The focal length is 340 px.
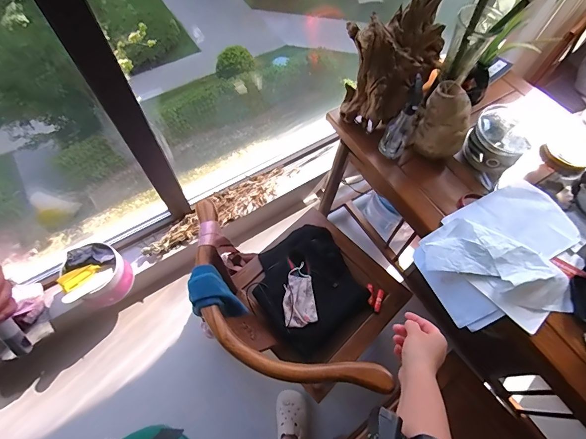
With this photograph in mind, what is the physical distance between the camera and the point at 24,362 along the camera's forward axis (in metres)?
1.324

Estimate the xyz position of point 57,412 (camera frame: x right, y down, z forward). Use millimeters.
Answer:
(-867, 712, 1256)

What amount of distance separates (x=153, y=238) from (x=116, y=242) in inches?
5.94

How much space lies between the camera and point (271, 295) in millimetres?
1008

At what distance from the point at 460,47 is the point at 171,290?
135.1 centimetres

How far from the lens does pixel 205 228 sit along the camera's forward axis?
2.526 feet

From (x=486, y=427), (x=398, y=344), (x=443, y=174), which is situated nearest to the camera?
(x=398, y=344)

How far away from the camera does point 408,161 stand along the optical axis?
98.6cm

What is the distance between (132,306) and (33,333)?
0.353m

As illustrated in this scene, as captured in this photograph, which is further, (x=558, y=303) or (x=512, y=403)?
(x=512, y=403)

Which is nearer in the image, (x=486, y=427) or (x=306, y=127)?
(x=486, y=427)

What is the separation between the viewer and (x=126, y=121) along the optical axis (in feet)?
3.509

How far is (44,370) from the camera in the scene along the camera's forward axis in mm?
1327

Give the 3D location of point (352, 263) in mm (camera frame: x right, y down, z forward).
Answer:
(197, 148, 1140)

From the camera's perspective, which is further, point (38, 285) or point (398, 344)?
point (38, 285)

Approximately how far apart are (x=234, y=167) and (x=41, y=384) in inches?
45.10

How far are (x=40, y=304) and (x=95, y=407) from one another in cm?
43.5

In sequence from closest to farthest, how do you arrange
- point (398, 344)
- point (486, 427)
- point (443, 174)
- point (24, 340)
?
point (24, 340) < point (398, 344) < point (443, 174) < point (486, 427)

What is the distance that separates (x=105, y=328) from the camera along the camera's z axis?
140.4 cm

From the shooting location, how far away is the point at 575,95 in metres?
1.484

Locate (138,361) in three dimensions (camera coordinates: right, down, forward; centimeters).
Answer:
(-61.5, 56.8, 136.3)

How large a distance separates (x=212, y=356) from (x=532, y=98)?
1496 mm

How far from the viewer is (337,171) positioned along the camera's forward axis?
4.070ft
